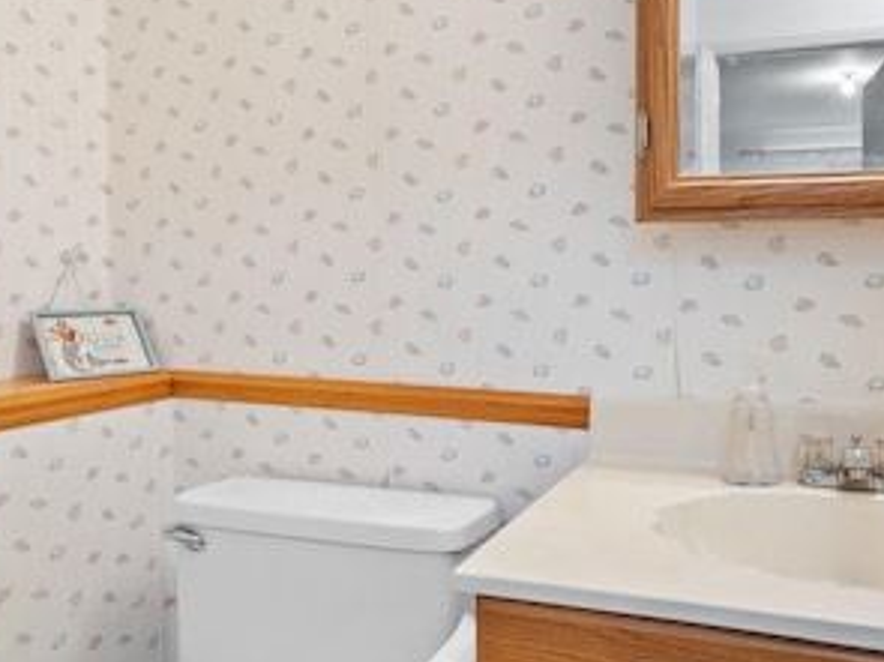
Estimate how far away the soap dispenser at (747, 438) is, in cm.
119.5
